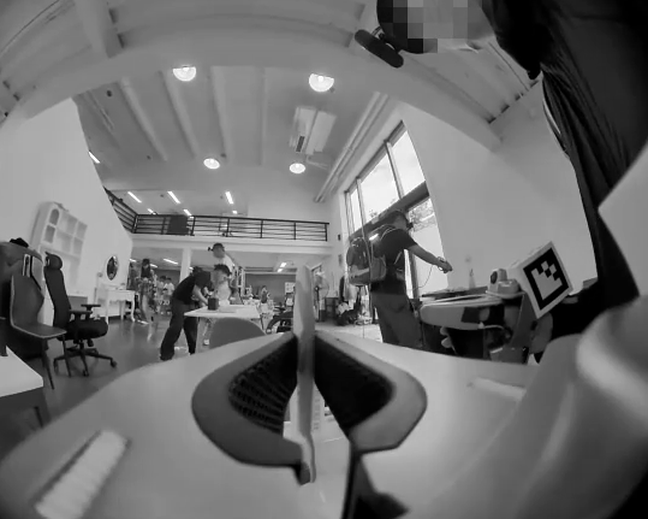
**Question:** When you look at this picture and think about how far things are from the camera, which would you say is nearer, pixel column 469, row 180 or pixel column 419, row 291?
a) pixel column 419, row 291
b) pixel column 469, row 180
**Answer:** b

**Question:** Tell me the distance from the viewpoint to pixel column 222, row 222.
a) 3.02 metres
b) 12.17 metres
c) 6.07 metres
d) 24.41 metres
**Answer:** c

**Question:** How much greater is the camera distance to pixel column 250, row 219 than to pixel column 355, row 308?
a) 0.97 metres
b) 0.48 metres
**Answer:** a

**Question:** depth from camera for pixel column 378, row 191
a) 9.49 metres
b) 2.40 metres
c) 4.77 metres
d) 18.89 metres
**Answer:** c

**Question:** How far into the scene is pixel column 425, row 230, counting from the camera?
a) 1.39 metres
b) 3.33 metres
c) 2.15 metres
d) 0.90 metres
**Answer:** b

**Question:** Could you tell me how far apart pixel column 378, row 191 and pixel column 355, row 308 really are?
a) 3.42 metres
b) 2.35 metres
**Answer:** a

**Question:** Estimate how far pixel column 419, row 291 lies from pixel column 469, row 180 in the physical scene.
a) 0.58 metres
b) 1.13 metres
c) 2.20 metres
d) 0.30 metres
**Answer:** c

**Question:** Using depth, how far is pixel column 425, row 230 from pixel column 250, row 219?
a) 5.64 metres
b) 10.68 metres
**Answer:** a

